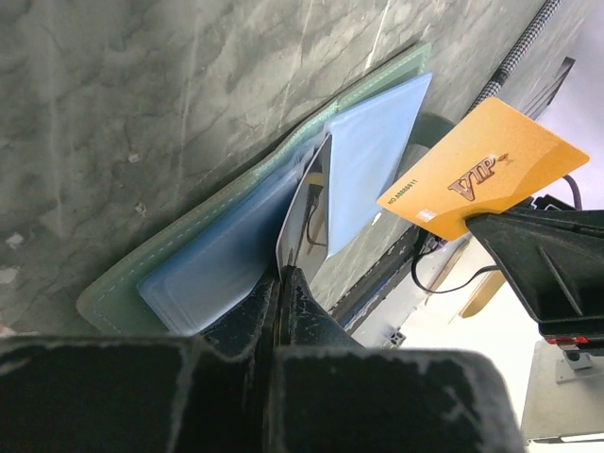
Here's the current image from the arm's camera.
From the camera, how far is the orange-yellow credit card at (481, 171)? About 17.6 cm.
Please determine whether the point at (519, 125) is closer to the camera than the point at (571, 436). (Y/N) Y.
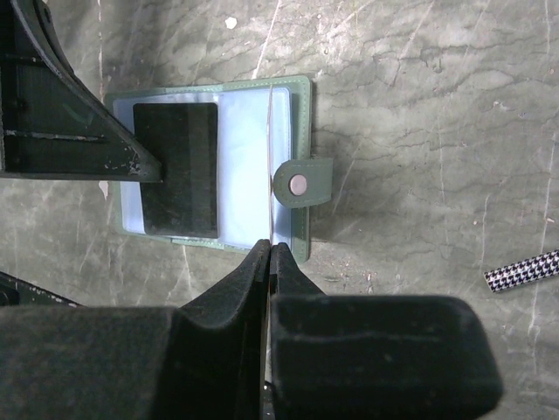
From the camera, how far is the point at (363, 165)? About 17.8 cm.
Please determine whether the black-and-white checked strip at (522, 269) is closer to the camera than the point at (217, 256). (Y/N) Y.
